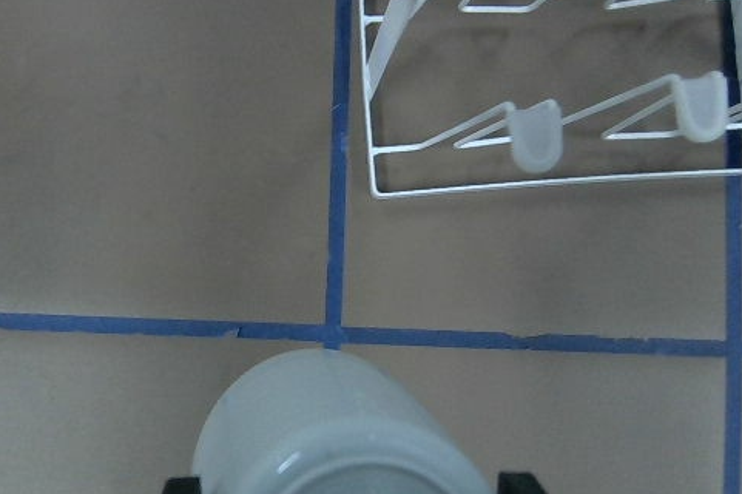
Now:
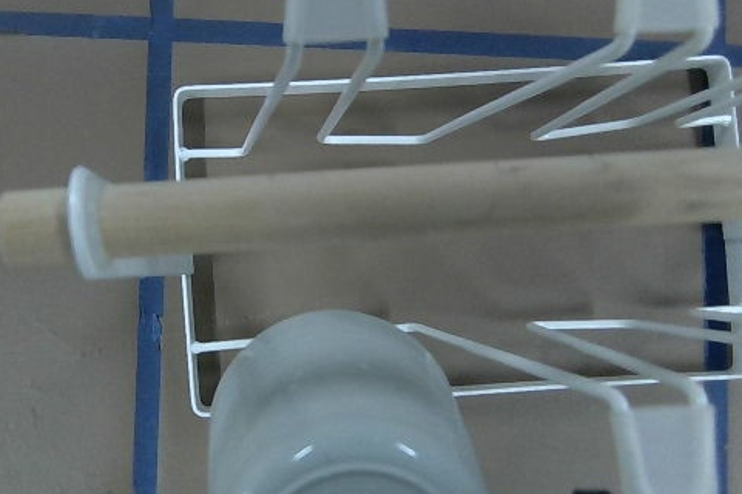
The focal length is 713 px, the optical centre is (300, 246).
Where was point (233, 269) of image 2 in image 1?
[396, 101]
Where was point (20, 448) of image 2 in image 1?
[252, 222]
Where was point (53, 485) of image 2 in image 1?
[275, 247]
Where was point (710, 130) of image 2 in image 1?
[728, 6]
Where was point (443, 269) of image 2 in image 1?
[542, 101]
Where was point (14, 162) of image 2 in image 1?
[246, 29]
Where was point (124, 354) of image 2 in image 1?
[322, 159]
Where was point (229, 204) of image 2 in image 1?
out of view
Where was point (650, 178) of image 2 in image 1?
out of view
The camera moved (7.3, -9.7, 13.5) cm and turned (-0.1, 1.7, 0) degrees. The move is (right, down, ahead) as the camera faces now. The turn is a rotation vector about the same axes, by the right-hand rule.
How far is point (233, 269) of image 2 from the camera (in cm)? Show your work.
Same point in image 1: (396, 101)
Lens distortion: small
With the camera's turn undone = (396, 101) rotated by (0.1, -1.7, 0) degrees = (375, 100)
Disparity in y = 100 − 269 = -169 px
Pixels from centre = 100 − 246 = -146 px
Depth = (focal length × move down − pixels from centre × move ahead) / disparity = (713 × (-9.7) − (-146) × 13.5) / (-169) = (-6916.1 − (-1971)) / (-169) = -4945.1 / (-169) = 29.3 cm
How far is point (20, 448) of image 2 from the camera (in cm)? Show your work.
Same point in image 1: (252, 222)
Lens distortion: small
With the camera's turn undone = (252, 222) rotated by (0.1, -1.7, 0) degrees = (231, 221)
Disparity in y = 221 − 448 = -227 px
Pixels from centre = 221 − 246 = -25 px
Depth = (focal length × move down − pixels from centre × move ahead) / disparity = (713 × (-9.7) − (-25) × 13.5) / (-227) = (-6916.1 − (-337.5)) / (-227) = -6578.6 / (-227) = 29.0 cm
